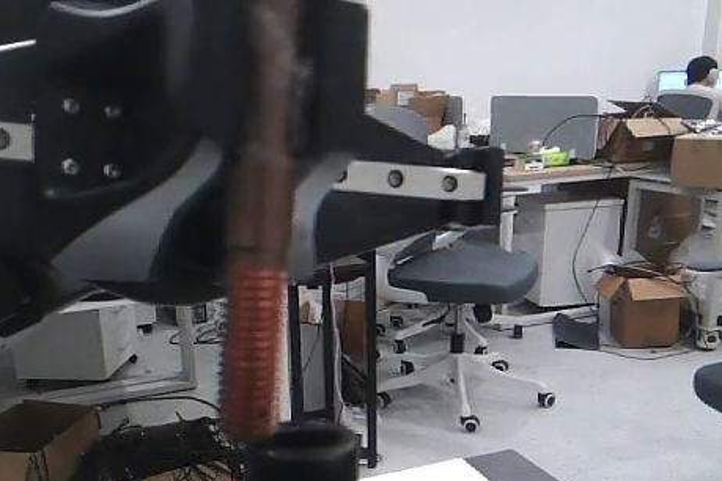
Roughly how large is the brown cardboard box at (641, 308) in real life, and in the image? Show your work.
Physical size ≈ 29.6 cm
Edge pixels: (641, 348), (642, 277)
Size in pixels = sqrt((642 - 641)^2 + (348 - 277)^2) = 71 px
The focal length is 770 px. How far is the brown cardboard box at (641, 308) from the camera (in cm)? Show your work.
Distance from the camera = focal length * physical size / size in pixels = 770 * 29.6 / 71 = 321.0 cm
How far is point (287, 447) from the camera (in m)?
0.109
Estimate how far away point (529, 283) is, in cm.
264.8
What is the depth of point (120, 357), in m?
3.154
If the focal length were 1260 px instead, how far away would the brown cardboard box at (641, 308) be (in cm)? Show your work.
Distance from the camera = focal length * physical size / size in pixels = 1260 * 29.6 / 71 = 525.3 cm
